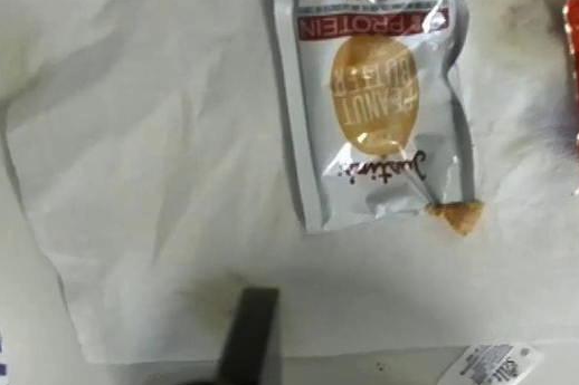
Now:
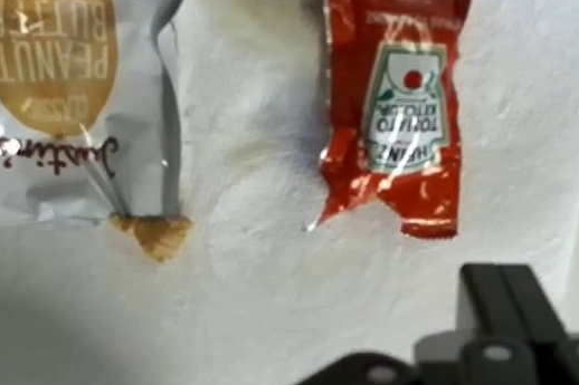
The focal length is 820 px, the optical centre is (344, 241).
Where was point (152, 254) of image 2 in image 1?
[459, 231]
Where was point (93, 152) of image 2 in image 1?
[408, 163]
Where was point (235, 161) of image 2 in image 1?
[510, 152]
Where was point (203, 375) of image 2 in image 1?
[506, 318]
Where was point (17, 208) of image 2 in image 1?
[361, 211]
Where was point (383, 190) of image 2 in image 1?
out of view
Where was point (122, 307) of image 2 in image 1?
[439, 274]
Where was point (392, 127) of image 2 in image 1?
out of view
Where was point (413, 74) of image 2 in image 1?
out of view
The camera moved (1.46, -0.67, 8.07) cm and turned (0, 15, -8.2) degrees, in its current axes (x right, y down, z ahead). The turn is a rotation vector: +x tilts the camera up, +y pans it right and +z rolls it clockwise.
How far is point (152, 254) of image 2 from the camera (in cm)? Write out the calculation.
Same point in image 1: (459, 231)
Lens distortion: small
Corrected for the turn = (459, 231) rotated by (0, -15, 8.2) degrees = (244, 232)
Disparity in x = 244 − 152 = 92 px
Pixels from centre = 244 − 344 = -100 px
Depth = (focal length × move right − pixels from centre × move ahead) ÷ disparity = (820 × 1.46 − (-100) × 8.07) ÷ 92 = (1197.2 − (-807)) ÷ 92 = 2004.2 ÷ 92 = 21.8 cm
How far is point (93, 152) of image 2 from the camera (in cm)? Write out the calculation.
Same point in image 1: (408, 163)
Lens distortion: small
Corrected for the turn = (408, 163) rotated by (0, -15, 8.2) degrees = (203, 157)
Disparity in x = 203 − 93 = 110 px
Pixels from centre = 203 − 344 = -141 px
Depth = (focal length × move right − pixels from centre × move ahead) ÷ disparity = (820 × 1.46 − (-141) × 8.07) ÷ 110 = (1197.2 − (-1137.87)) ÷ 110 = 2335.07 ÷ 110 = 21.2 cm
